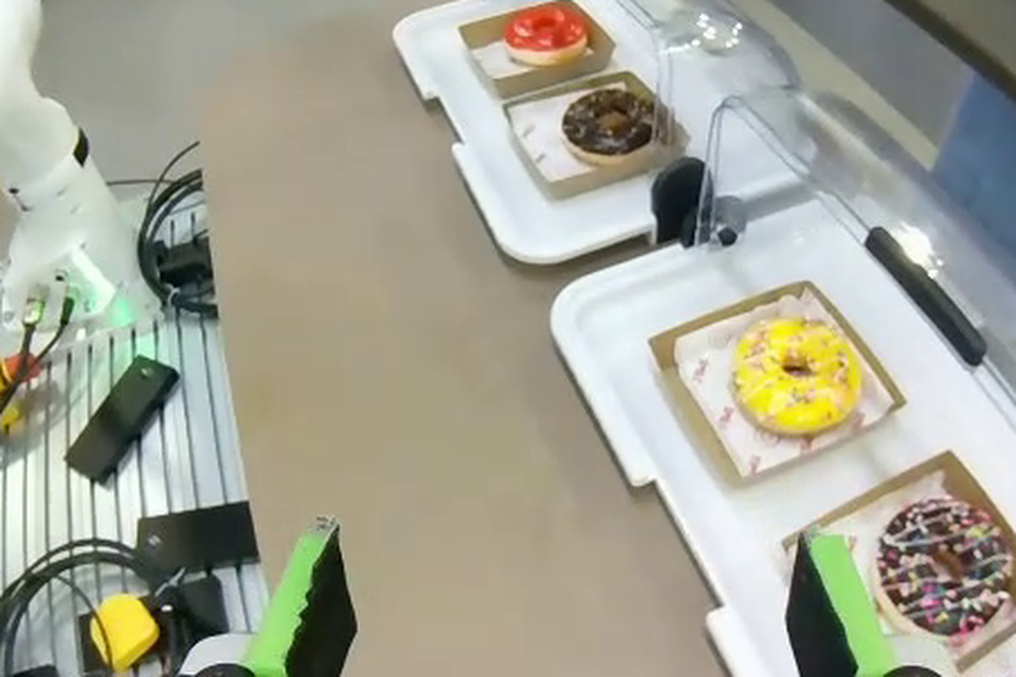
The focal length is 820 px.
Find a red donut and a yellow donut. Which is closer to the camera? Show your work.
Red donut: at (547, 34), depth ≈ 85.4 cm
Yellow donut: at (796, 367), depth ≈ 56.5 cm
Compare the depths: 56.5 < 85.4
Closer to the camera: yellow donut
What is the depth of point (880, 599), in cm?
44.6
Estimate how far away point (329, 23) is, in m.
1.00
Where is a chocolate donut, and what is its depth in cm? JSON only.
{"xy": [945, 558], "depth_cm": 44.1}
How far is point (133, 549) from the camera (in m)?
0.68
